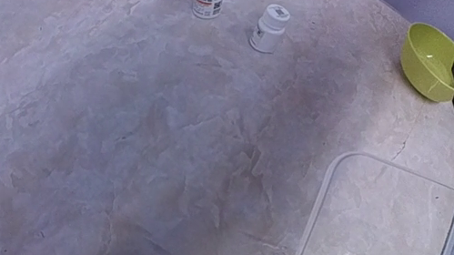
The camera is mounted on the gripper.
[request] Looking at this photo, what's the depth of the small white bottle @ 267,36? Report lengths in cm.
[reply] 31.4
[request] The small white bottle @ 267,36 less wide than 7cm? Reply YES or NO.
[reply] YES.
